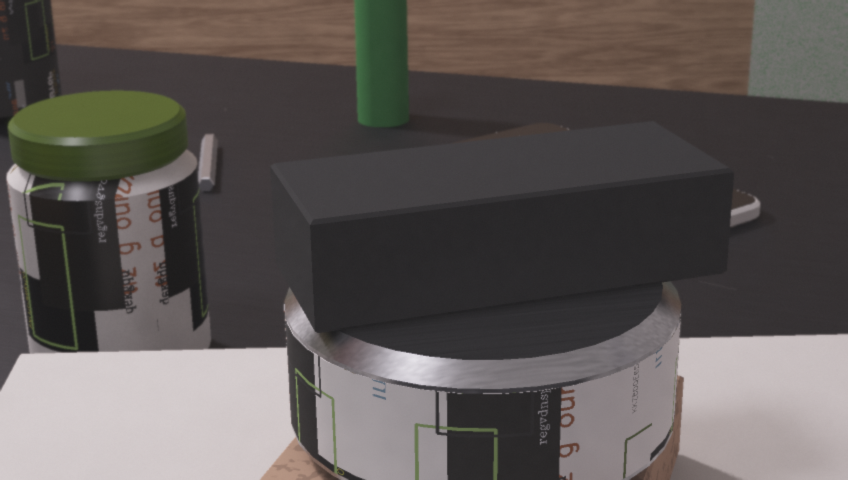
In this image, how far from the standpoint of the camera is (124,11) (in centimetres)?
307.0

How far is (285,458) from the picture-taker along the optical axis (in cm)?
29.6

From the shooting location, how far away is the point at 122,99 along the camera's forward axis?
48.7 cm

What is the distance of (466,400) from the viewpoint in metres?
0.26

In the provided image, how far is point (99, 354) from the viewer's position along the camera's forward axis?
1.286 feet

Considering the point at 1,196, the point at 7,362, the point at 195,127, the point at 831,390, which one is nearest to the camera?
the point at 831,390

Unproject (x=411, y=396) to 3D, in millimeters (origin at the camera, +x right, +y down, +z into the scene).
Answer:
(-2, 30, 263)

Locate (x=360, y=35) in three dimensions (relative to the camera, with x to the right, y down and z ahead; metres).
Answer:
(-0.035, -0.112, 0.754)

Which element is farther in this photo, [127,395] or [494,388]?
[127,395]

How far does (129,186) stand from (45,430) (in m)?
0.12

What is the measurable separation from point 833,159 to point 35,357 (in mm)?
457

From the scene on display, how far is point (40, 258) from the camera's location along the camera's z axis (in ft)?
1.52

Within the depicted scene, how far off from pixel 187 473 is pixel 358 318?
84 millimetres

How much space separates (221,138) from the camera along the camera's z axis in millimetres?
753

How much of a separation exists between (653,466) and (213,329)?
270 millimetres

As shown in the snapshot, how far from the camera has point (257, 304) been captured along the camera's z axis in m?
0.55

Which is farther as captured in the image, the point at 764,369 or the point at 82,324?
the point at 82,324
